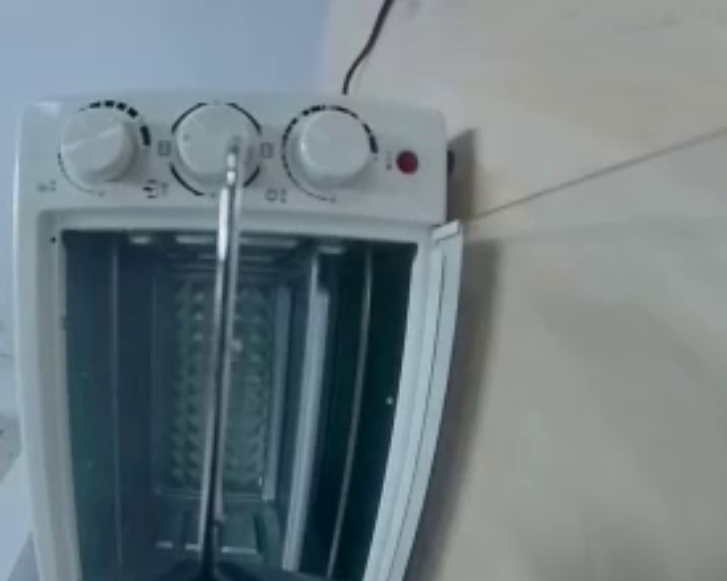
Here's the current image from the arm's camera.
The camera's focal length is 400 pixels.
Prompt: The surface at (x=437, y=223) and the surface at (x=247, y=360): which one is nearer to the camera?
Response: the surface at (x=437, y=223)

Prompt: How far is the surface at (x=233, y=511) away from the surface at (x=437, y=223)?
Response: roughly 410 mm

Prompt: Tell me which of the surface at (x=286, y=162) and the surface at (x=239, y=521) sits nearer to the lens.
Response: the surface at (x=286, y=162)

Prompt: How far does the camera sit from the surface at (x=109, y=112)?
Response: roughly 177 mm

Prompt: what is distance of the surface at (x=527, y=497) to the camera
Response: roughly 178 mm

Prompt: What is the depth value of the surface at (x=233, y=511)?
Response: roughly 429 mm

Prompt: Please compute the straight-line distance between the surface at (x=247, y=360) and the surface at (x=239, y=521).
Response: roughly 201 mm

